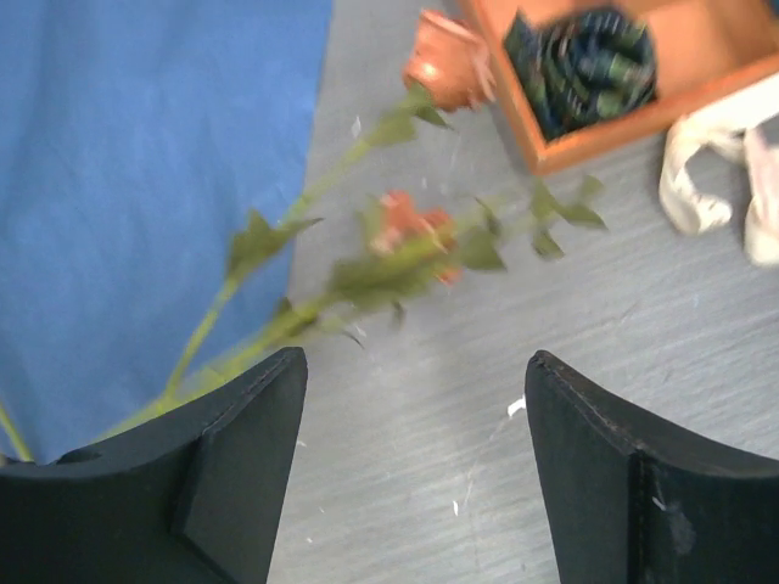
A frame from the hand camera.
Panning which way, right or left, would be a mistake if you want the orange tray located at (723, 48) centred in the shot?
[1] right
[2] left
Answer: 2
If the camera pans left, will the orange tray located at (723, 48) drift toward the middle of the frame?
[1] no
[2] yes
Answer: 1
